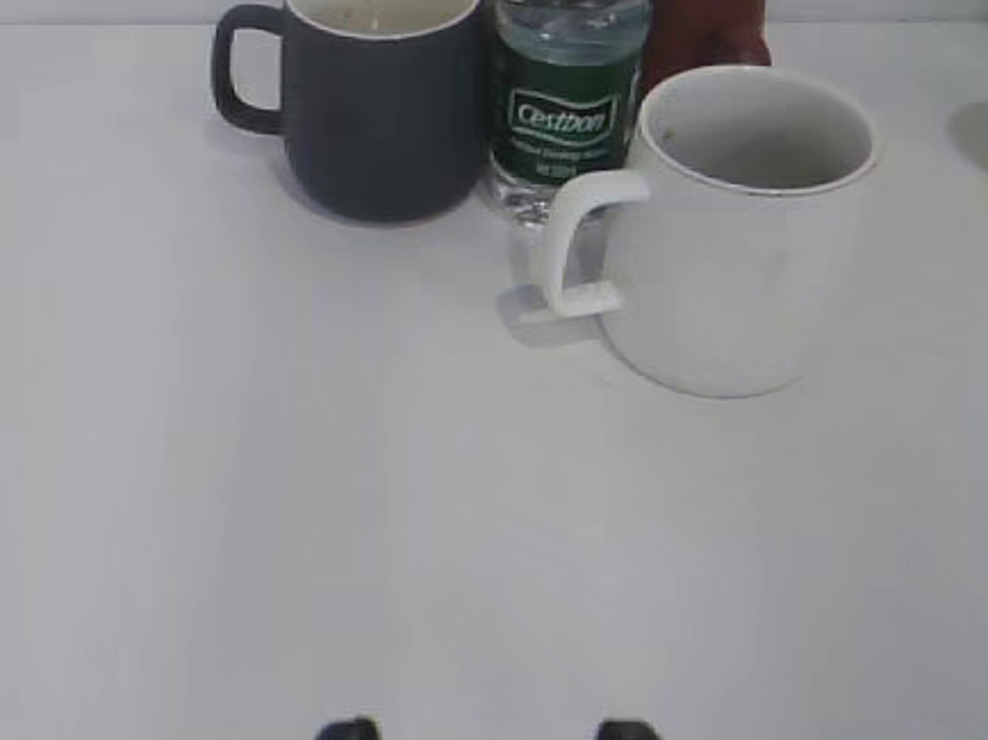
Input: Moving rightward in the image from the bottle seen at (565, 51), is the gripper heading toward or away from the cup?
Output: Toward.
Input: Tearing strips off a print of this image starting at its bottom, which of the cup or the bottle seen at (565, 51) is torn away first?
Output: The cup.
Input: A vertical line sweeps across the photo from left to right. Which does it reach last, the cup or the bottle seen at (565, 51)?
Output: The cup.
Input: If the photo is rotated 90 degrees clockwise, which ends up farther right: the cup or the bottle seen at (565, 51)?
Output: The bottle.
